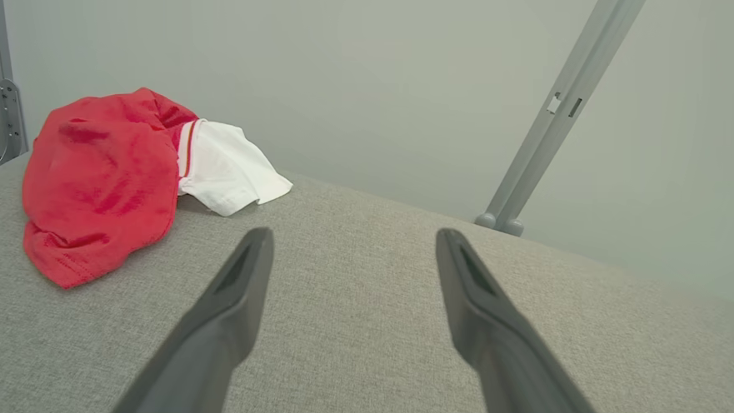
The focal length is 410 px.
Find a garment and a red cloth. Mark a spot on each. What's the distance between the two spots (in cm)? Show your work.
Garment: at (228, 176), depth ≈ 36.3 cm
Red cloth: at (102, 166), depth ≈ 30.8 cm
Gap across the image ≈ 8.2 cm
Depth gap = 36.3 − 30.8 = 5.5 cm
Distance = √(gap across the image² + depth gap²) = √(8.2² + 5.5²) = 9.9 cm
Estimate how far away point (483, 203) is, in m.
0.772
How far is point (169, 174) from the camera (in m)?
0.319
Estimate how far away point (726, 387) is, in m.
0.341
